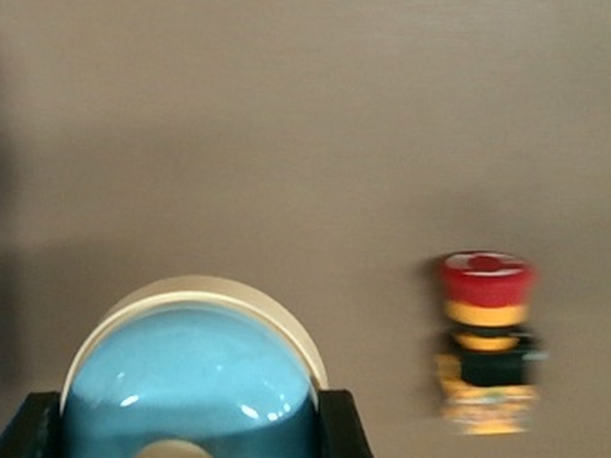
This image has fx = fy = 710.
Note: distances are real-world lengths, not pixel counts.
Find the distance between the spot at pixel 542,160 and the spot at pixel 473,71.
53 millimeters
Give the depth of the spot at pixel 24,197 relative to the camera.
317 millimeters
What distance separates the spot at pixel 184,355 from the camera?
145 millimeters
